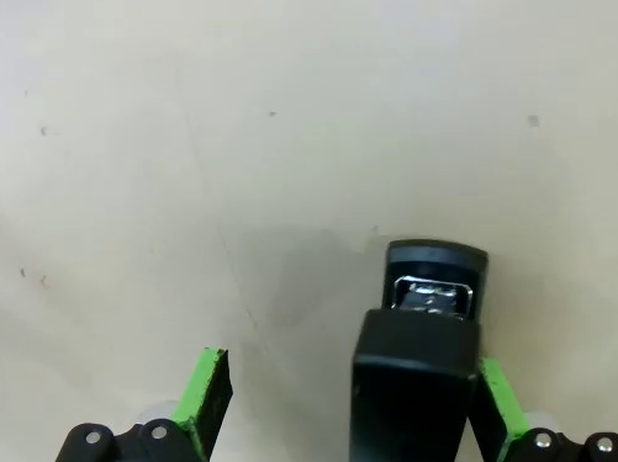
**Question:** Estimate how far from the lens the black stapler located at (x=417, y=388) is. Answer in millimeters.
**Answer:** 90 millimeters

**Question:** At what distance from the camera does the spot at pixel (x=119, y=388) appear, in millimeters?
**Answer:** 207 millimeters

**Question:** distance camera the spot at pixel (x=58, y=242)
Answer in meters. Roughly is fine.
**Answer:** 0.20 meters

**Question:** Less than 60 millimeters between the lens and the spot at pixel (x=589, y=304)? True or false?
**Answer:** False

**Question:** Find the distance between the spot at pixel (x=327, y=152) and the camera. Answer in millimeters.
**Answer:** 149 millimeters

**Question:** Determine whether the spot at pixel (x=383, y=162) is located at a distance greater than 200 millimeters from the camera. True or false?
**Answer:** False

